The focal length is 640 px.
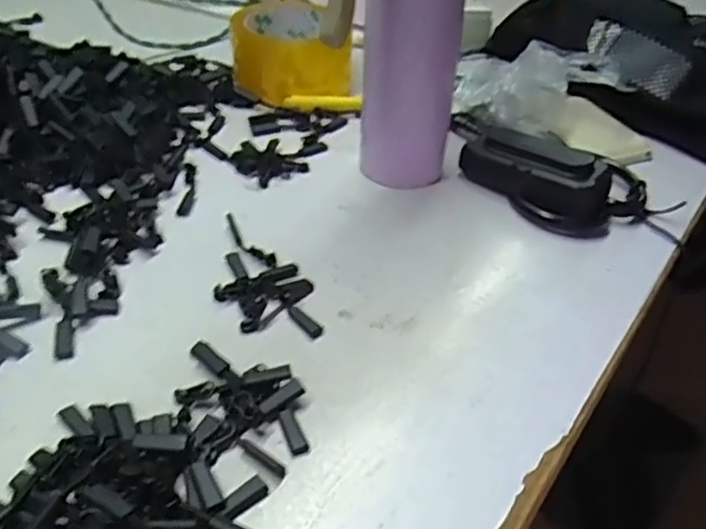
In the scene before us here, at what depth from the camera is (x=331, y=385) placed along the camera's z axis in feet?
1.092

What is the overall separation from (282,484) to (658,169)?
41.1 centimetres

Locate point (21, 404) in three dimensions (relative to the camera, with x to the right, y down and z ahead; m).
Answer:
(-0.158, 0.067, 0.318)

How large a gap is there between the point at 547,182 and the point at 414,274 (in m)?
0.127

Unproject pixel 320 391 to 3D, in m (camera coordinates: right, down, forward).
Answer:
(-0.016, 0.065, 0.329)

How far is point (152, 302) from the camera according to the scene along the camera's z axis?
0.378 meters

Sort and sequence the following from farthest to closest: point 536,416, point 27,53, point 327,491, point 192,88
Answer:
point 192,88 > point 27,53 > point 536,416 > point 327,491

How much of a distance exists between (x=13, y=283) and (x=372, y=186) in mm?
238

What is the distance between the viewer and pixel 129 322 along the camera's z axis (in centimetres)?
36.6

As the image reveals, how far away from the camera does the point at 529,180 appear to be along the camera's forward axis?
1.476ft

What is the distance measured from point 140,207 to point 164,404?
0.160 m

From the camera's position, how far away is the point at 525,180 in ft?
1.480

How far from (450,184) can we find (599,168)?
10.7cm

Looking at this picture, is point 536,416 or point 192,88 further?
point 192,88

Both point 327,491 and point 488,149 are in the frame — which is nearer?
point 327,491

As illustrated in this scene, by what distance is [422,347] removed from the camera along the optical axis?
35.3 centimetres

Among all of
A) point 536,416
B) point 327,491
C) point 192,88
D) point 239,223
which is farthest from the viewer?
point 192,88

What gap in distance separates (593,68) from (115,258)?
39.7 centimetres

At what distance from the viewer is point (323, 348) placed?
0.350 metres

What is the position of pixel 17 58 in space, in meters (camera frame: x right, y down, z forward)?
(-0.240, -0.147, 0.493)

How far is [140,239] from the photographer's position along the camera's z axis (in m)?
0.412

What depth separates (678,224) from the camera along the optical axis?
45.4 centimetres
